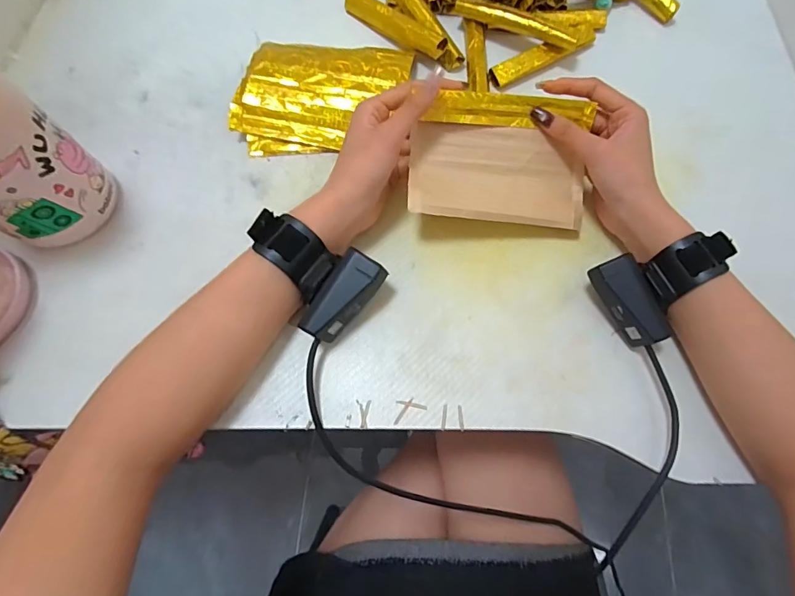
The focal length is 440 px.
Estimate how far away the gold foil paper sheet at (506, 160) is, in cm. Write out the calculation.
Opposite edges: (408, 169), (582, 171)
True span ≈ 14.4 cm
Apparent span = √((582 - 408)² + (171 - 169)²) = 174 px
Depth = focal length · true span / apparent span = 440 · 14.4 / 174 = 36.4 cm
